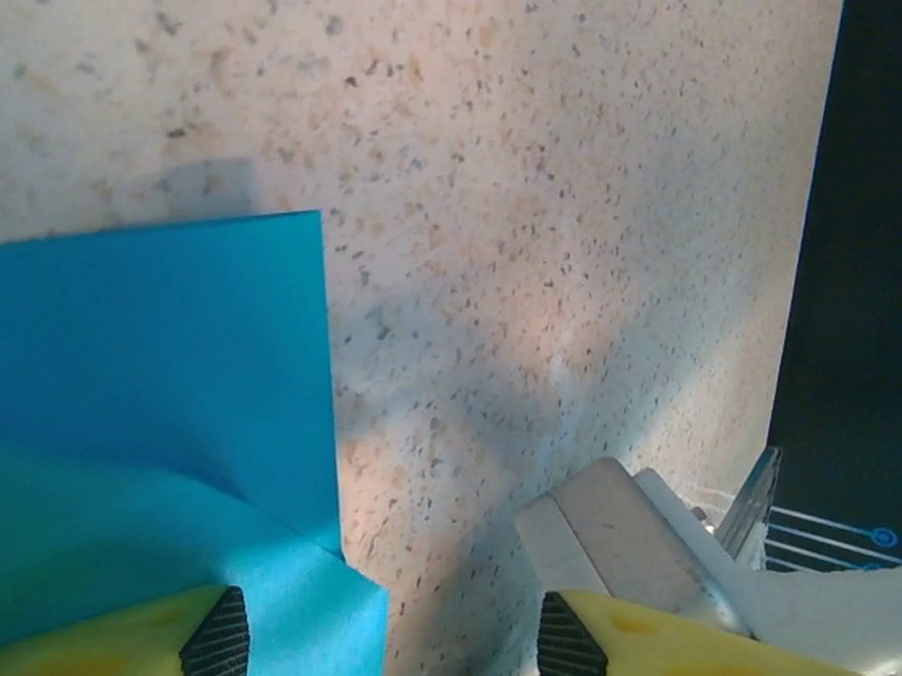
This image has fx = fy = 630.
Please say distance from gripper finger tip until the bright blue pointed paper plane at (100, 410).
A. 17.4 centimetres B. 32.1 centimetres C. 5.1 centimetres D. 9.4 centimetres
C. 5.1 centimetres
